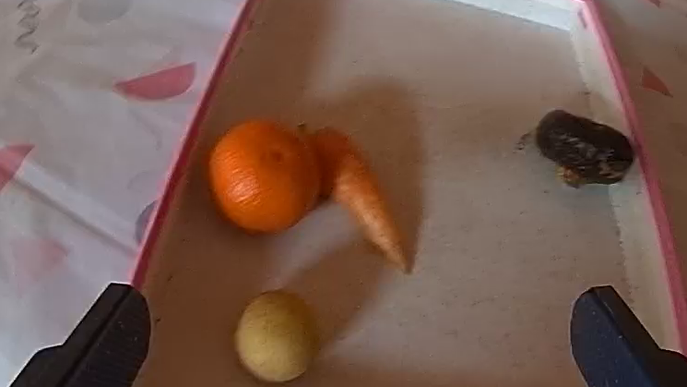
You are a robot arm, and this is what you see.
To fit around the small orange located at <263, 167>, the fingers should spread 37mm.
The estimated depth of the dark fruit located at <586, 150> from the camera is 224mm.
